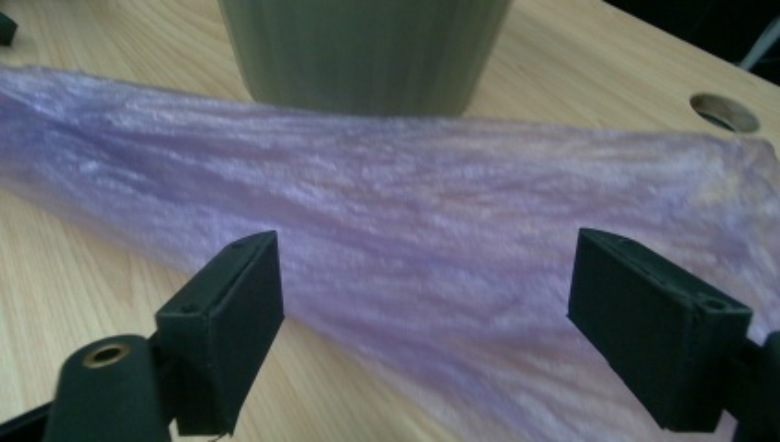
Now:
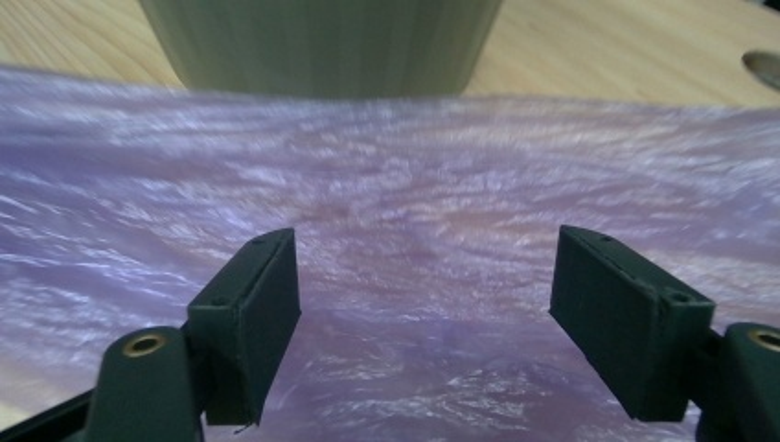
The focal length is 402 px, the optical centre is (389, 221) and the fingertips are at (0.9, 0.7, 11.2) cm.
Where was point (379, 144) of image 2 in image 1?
[395, 145]
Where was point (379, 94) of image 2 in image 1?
[397, 113]
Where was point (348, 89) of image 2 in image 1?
[377, 106]
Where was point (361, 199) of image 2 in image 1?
[382, 183]
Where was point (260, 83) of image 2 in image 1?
[319, 100]
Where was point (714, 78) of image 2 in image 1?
[664, 113]
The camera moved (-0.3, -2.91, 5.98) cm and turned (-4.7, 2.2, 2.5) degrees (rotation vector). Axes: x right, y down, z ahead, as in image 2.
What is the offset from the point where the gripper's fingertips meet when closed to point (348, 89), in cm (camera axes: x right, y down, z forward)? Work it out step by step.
Same point in image 1: (377, 106)
Lens distortion: small, but there's too little parallax to triangulate reliably
Depth: about 16.5 cm
Right of the camera = (x - centre x) * depth / focal length = (348 - 389) * 16.5 / 402 = -1.7 cm
Down from the camera = (y - centre y) * depth / focal length = (89 - 221) * 16.5 / 402 = -5.4 cm
Offset = (right, down, depth) - fingertips = (-1.7, -5.4, 16.5) - (0.9, 0.7, 11.2) = (-2.6, -6.1, 5.3) cm
If I closed now, would that point be between the fingertips? no
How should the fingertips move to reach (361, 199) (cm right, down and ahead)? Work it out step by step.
Same point in image 1: (382, 183)
Lens distortion: small
Corrected for the turn = (382, 183) rotated by (4.7, -2.2, -2.5) degrees = (364, 150)
Parallax in y = 150 - 199 = -49 px
Pixels from centre = 150 - 221 = -71 px
Depth = (focal length * move down - pixels from centre * move ahead) / parallax = (402 * (-2.91) - (-71) * 5.98) / (-49) = (-1169.82 - (-424.58)) / (-49) = -745.24 / (-49) = 15.2 cm
Right of the camera = (x - centre x) * depth / focal length = (361 - 389) * 15.2 / 402 = -1.1 cm
Down from the camera = (y - centre y) * depth / focal length = (199 - 221) * 15.2 / 402 = -0.8 cm
Offset = (right, down, depth) - fingertips = (-1.1, -0.8, 15.2) - (0.9, 0.7, 11.2) = (-2.0, -1.5, 4.0) cm
If I closed now, would that point be between the fingertips? no
